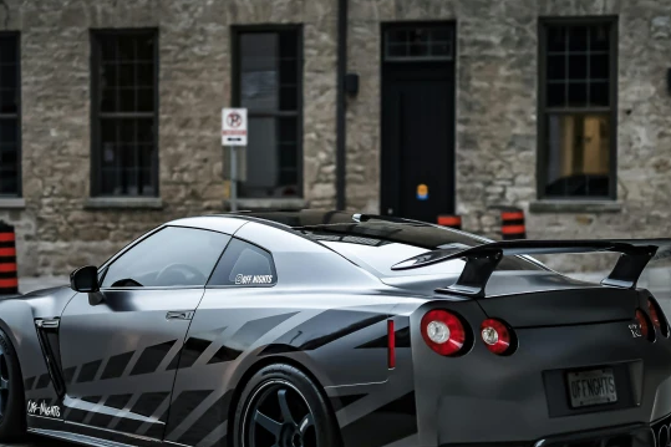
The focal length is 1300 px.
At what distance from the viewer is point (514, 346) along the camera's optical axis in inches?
208

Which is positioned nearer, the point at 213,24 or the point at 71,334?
the point at 71,334

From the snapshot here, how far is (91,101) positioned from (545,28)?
6.95m

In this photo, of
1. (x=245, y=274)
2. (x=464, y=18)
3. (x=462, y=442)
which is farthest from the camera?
(x=464, y=18)

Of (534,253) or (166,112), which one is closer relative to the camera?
(534,253)

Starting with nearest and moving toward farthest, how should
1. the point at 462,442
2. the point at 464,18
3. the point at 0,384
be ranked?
the point at 462,442
the point at 0,384
the point at 464,18

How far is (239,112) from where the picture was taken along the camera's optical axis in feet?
52.9

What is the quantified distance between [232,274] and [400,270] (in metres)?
0.97

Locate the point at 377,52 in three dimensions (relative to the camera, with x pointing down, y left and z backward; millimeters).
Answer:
(-2473, -614, -18862)

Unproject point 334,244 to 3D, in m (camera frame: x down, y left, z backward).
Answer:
(0.10, 0.01, -6.08)

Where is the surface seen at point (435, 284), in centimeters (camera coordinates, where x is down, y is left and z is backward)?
(26, -42, -552)

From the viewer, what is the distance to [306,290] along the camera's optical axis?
19.1ft

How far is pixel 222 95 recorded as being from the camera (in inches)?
766

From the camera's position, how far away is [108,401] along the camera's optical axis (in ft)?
21.8

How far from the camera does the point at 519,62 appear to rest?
18492 millimetres

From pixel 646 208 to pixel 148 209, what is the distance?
7352 millimetres

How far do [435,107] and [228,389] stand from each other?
1352 cm

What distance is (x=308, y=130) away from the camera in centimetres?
1915

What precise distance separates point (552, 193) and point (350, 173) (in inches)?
116

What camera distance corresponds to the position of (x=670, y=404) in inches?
231

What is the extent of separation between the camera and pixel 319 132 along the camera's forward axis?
1913cm

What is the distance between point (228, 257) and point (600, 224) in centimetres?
1267

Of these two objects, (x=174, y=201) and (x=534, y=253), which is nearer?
(x=534, y=253)
